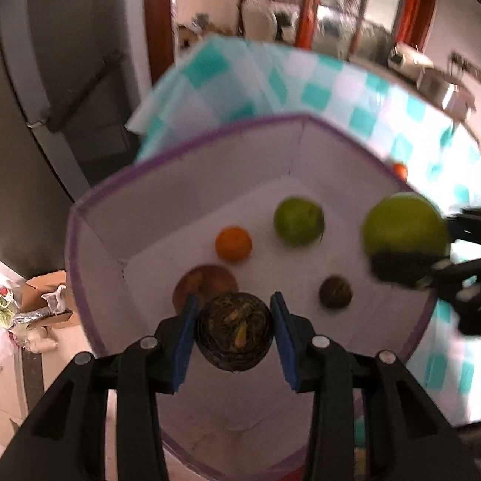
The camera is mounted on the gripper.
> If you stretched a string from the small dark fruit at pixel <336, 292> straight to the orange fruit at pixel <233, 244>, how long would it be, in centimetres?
12.9 cm
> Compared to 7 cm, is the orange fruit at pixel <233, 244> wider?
no
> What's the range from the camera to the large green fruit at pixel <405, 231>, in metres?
0.110 m
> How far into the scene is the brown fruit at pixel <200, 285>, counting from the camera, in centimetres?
20.0 cm
